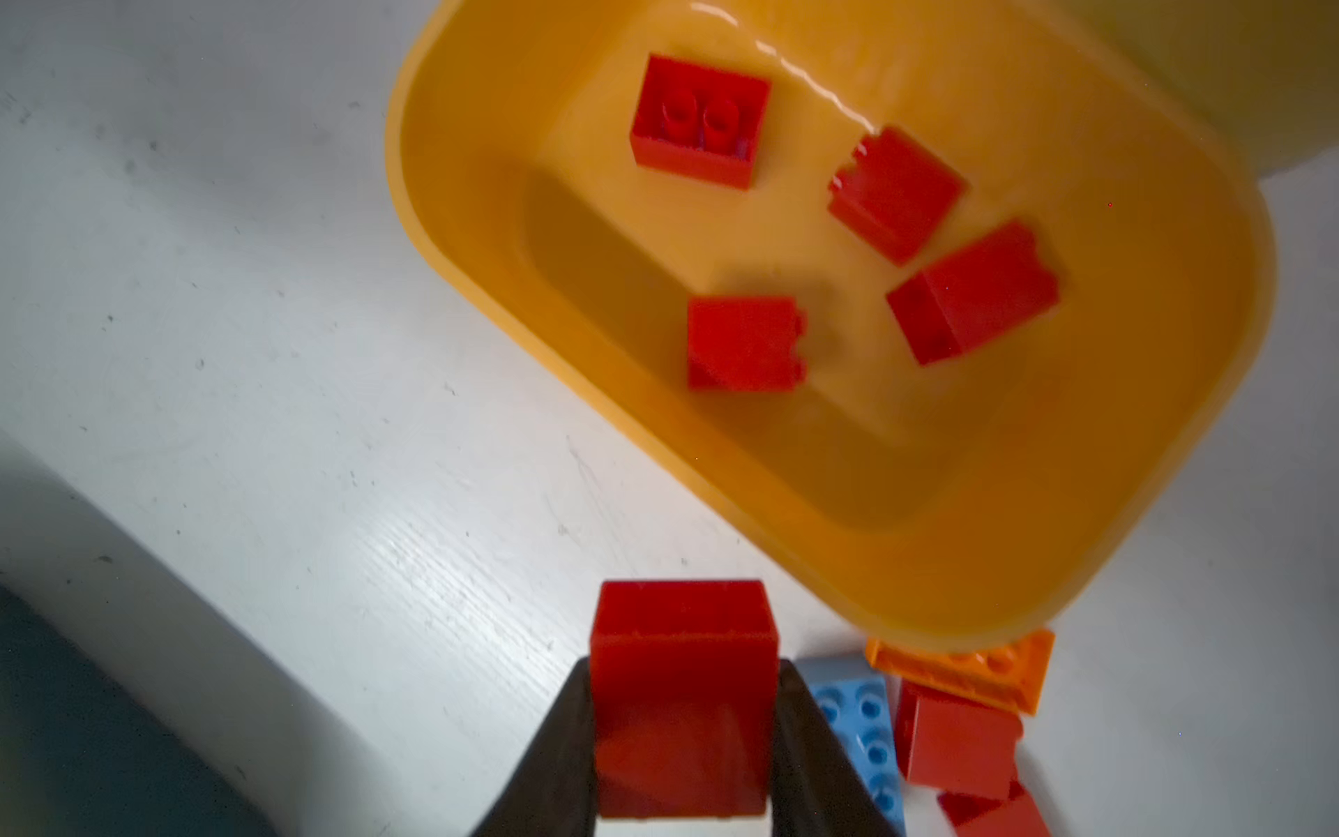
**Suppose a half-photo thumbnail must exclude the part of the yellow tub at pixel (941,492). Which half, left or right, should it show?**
left

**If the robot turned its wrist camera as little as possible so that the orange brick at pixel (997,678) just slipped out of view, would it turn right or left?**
left

